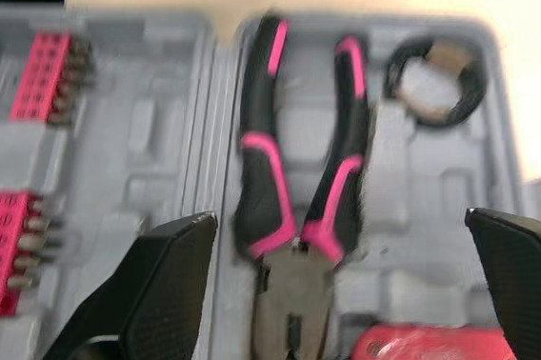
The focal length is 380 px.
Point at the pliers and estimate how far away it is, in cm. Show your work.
Position in the image: (294, 278)
Edge pixels: (236, 211), (361, 221)
Apparent span = √((361 − 236)² + (221 − 211)²) = 125 px
True span ≈ 5.0 cm
Depth = focal length × true span ÷ apparent span = 380 × 5.0 ÷ 125 = 15.2 cm
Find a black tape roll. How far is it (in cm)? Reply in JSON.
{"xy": [471, 76], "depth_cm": 17.1}
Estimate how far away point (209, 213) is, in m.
0.10
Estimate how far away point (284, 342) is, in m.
0.14
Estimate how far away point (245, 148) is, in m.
0.15
